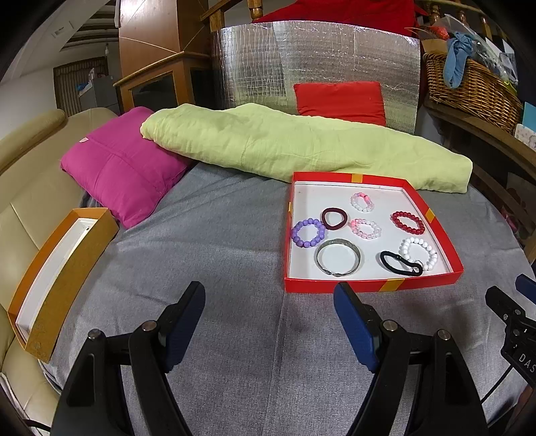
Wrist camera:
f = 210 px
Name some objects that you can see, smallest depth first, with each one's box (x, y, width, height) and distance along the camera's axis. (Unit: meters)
black hair tie: [380, 251, 43, 26], 0.231 m
white bead bracelet: [399, 237, 39, 34], 0.253 m
purple bead bracelet: [291, 218, 35, 30], 0.309 m
dark red bracelet: [391, 211, 34, 24], 0.314 m
magenta pillow: [60, 107, 131, 121], 0.387 m
red shallow box: [284, 172, 179, 121], 0.399 m

